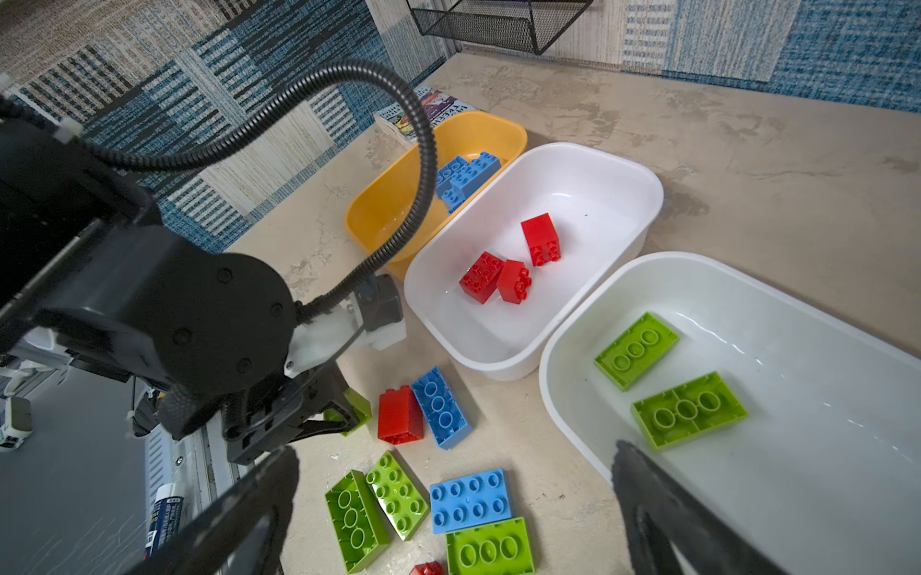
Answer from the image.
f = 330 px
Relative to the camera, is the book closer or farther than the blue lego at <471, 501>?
farther

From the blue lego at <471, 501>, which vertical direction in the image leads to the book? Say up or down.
up

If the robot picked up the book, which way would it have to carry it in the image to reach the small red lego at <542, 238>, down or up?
down

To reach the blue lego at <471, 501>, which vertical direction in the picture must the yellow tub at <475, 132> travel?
down

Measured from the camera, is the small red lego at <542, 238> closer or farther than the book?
closer

